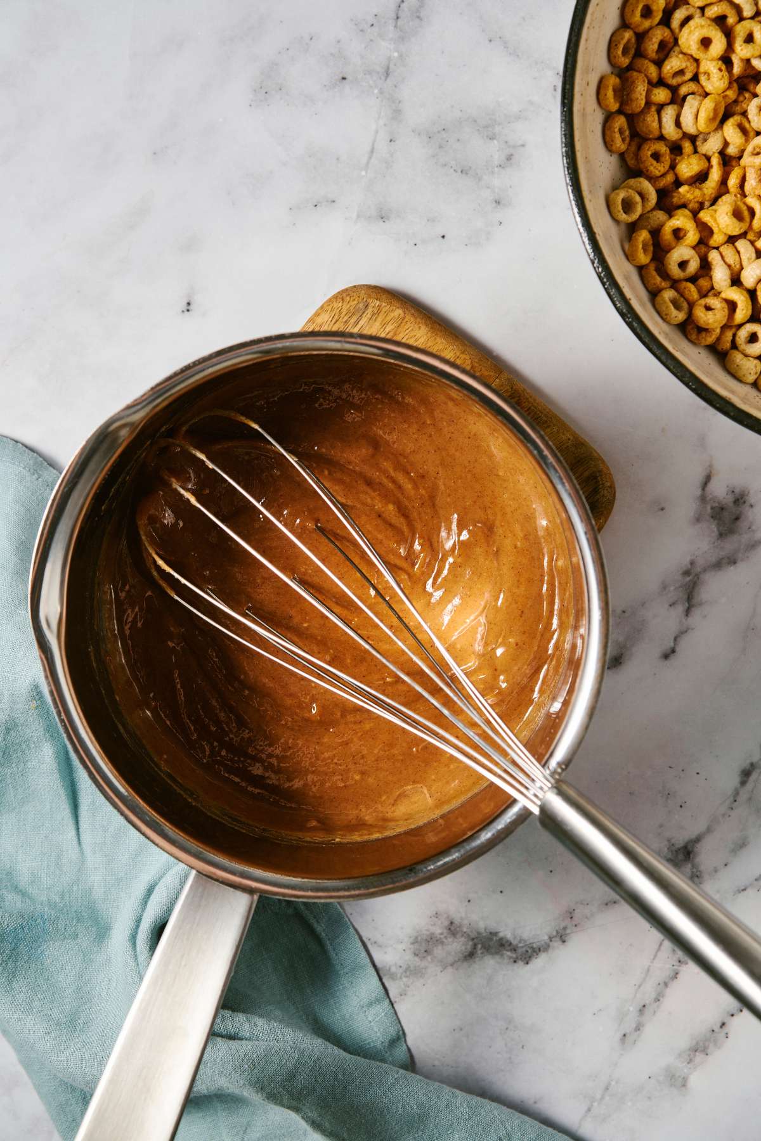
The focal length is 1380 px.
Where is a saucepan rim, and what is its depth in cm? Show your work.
Position in the image: (62, 551)
Edges: (34, 551), (600, 674)
Size in pixels = sqrt((600 - 34)^2 + (674 - 551)^2) = 579 px
Actual size: about 17.6 cm
Distance from the camera = focal length * actual size / size in pixels = 1380 * 17.6 / 579 = 41.9 cm
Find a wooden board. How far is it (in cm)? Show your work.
Position in the image: (463, 354)
Edges: (340, 290), (614, 484)
Size in pixels = sqrt((614 - 340)^2 + (484 - 290)^2) = 336 px
Actual size: about 12.3 cm
Distance from the camera = focal length * actual size / size in pixels = 1380 * 12.3 / 336 = 50.5 cm
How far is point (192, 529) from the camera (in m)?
0.483
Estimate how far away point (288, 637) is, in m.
0.485
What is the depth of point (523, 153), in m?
0.530
